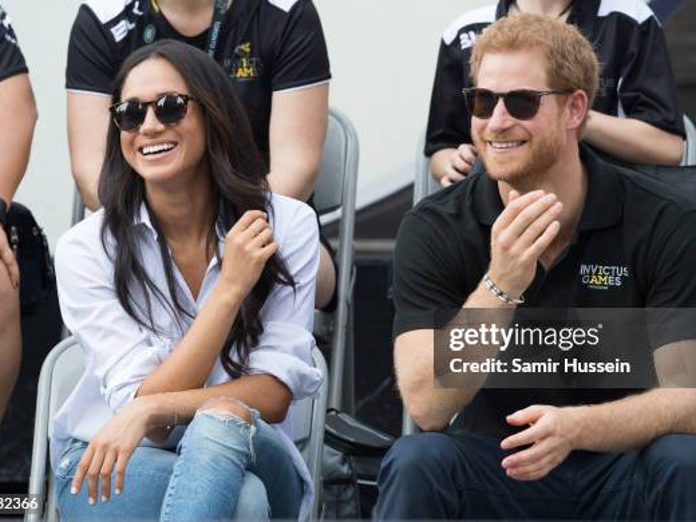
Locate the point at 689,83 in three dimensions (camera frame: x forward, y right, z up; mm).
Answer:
(10504, 1132, 587)

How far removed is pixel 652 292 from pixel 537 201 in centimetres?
41

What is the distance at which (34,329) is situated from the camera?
388 inches

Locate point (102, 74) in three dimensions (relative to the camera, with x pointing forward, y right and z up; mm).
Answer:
(8206, -635, 483)

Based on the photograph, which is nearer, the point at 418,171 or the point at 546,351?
the point at 546,351

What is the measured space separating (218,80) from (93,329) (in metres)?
0.68

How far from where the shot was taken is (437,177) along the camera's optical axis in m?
8.19

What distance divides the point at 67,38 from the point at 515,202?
12.8ft

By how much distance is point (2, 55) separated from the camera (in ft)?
27.0

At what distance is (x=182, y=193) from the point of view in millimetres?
7009

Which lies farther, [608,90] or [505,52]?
[608,90]

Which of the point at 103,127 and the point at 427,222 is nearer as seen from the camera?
the point at 427,222

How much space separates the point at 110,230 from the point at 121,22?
1.46 metres

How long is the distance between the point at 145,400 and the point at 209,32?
209 centimetres

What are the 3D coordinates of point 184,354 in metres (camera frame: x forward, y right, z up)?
(6.40, -0.33, -0.19)

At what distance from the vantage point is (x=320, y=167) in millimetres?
8555

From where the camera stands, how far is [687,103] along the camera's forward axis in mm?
10566

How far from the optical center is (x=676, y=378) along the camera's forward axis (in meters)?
6.28

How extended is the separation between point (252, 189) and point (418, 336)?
794 millimetres

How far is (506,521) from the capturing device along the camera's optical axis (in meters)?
6.16

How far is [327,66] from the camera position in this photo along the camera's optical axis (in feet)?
27.1
